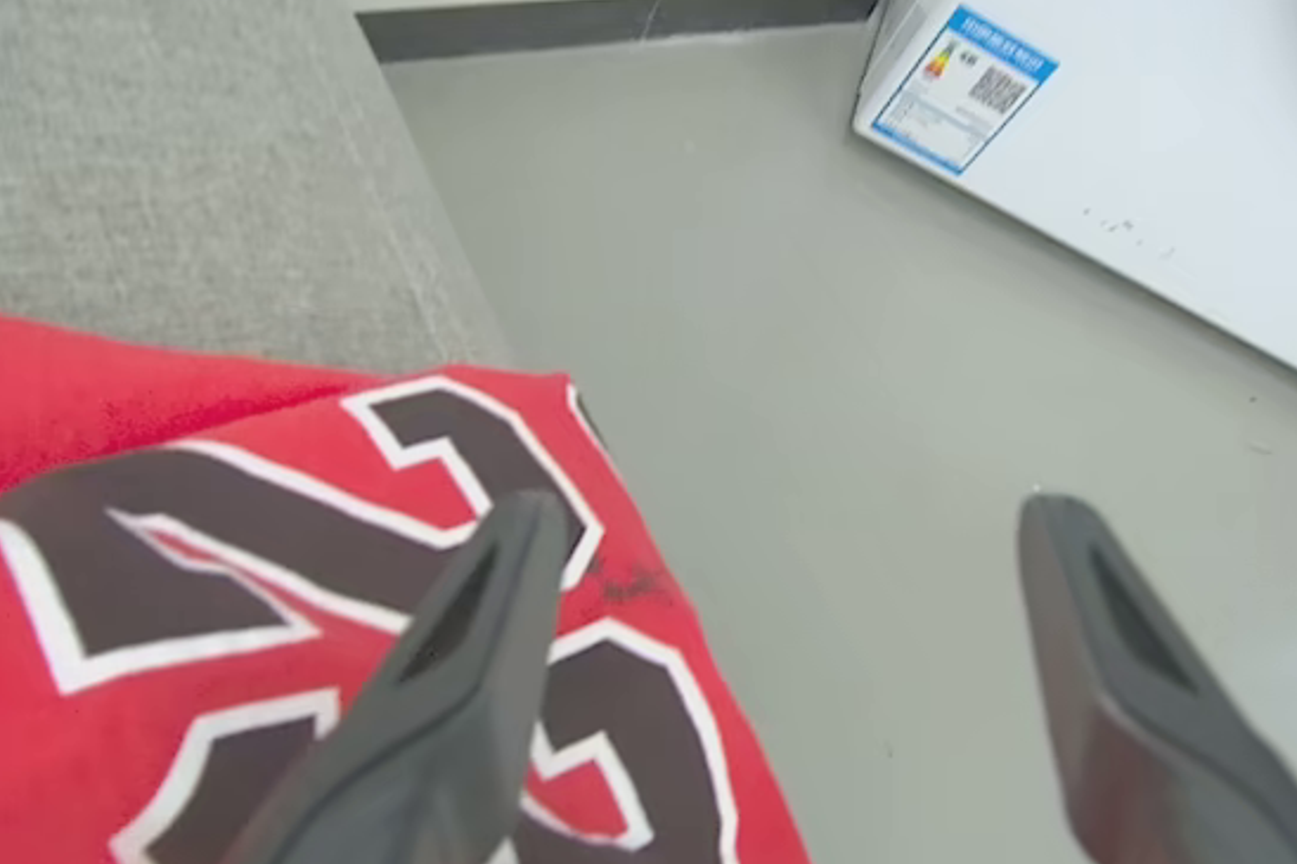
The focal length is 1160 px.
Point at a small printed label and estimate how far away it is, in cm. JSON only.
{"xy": [983, 67], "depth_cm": 64.5}
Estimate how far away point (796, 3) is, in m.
0.721
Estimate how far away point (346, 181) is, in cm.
20.9
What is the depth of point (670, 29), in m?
0.692
